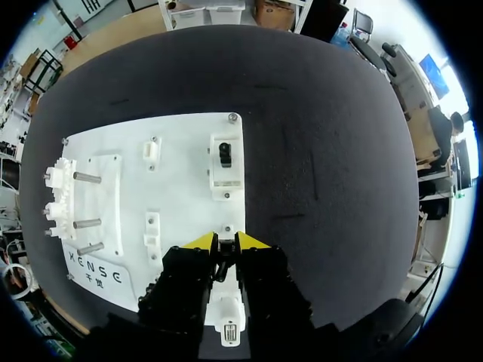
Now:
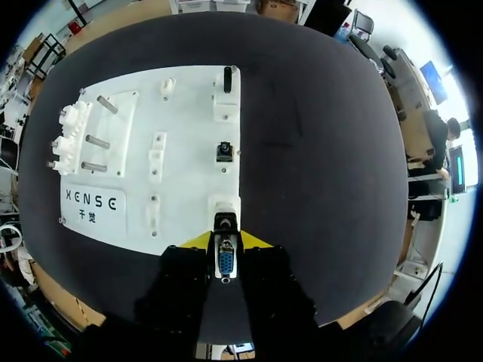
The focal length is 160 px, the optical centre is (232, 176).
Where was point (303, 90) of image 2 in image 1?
[318, 135]
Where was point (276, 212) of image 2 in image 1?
hidden
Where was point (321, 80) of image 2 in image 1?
[337, 114]
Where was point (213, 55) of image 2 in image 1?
[206, 96]
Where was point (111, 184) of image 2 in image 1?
[111, 259]
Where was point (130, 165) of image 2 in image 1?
[127, 244]
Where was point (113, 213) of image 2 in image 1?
[119, 285]
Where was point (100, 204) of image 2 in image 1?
[105, 275]
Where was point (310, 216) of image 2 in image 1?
[320, 279]
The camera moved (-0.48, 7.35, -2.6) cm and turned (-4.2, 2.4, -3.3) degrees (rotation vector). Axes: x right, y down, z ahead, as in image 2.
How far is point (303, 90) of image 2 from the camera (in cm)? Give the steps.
Same point in image 1: (318, 135)
Lens distortion: too large to triangulate
Depth by eye ≈ 20.3 cm
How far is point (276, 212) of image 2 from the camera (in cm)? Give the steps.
Same point in image 1: hidden, so can't triangulate
Depth by eye ≈ 18.3 cm
